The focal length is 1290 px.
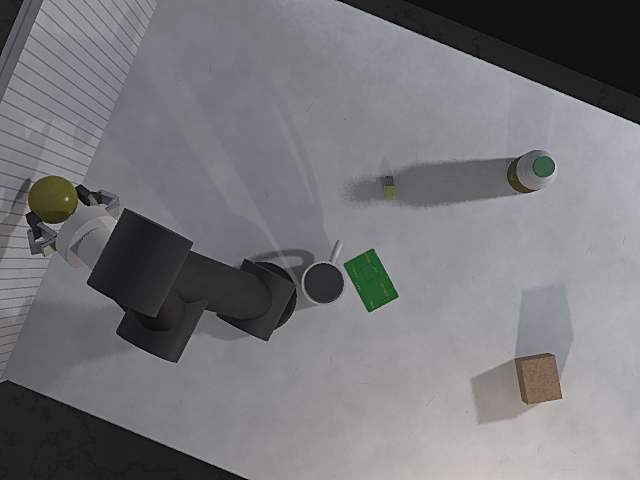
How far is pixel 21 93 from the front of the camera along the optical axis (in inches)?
57.91

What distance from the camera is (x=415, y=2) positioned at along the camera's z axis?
286.7cm

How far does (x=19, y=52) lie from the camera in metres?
1.407

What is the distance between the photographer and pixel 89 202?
1653 mm

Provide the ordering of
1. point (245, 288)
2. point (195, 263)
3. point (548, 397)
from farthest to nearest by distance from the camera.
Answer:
point (548, 397)
point (245, 288)
point (195, 263)

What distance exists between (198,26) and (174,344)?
2.203 feet

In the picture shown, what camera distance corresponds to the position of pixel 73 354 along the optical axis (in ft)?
6.554

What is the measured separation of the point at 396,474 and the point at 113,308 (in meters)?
0.509

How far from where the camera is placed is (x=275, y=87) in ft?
6.580

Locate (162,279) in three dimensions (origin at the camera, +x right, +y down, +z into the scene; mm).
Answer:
(-165, 41, 1348)

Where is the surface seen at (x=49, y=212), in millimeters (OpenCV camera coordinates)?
(-342, -35, 1629)

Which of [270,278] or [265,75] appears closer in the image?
[270,278]

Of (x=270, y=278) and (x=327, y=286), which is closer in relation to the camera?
(x=270, y=278)

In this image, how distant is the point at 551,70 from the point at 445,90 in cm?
95.6

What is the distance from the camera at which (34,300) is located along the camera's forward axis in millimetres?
1999

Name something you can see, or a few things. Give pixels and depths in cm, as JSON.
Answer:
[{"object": "mug", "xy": [324, 280], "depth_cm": 199.6}, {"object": "box", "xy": [538, 378], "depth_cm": 193.9}]

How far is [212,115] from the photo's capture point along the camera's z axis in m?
2.005

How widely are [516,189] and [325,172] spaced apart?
0.295 m
